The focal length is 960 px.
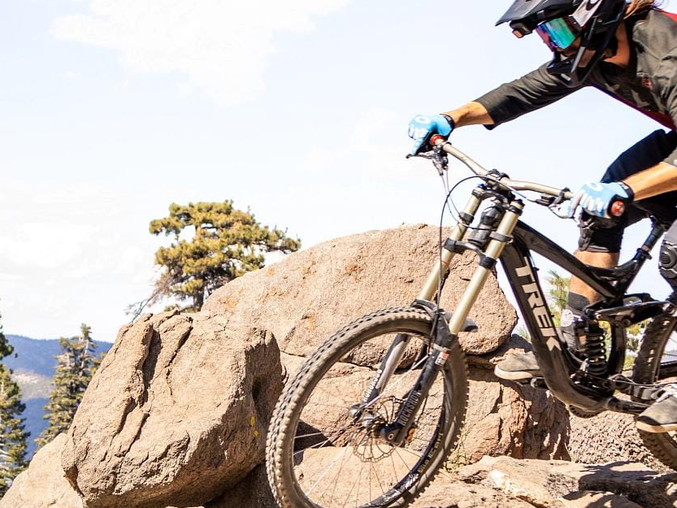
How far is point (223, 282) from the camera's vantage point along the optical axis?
127 ft

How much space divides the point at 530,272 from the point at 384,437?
130cm

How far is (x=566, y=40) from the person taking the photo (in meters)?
6.10

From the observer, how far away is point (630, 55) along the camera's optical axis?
6178 mm

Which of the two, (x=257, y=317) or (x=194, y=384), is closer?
(x=194, y=384)

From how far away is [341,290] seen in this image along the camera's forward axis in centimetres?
1459

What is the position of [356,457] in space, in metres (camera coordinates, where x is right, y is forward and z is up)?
(0.08, 6.12, -1.25)

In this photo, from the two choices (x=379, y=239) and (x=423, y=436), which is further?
(x=379, y=239)

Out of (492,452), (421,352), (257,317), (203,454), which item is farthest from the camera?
(257,317)

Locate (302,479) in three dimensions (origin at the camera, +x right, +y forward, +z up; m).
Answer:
(-0.30, 7.49, -1.73)

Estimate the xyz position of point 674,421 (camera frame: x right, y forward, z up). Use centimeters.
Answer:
(192, 644, -101)

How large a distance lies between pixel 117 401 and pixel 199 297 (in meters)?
30.1

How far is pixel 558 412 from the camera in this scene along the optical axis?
13125 millimetres

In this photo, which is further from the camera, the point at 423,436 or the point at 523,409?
the point at 523,409

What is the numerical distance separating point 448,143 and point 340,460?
2136 millimetres

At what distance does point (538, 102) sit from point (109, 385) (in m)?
4.37

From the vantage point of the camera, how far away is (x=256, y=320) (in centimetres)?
1480

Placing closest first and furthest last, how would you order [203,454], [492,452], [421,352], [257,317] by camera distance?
[421,352], [203,454], [492,452], [257,317]

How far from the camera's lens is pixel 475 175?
613 centimetres

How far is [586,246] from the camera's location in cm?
641

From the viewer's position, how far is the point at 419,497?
23.4ft

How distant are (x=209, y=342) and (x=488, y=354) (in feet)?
9.22

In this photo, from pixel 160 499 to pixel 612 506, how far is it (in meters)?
3.49
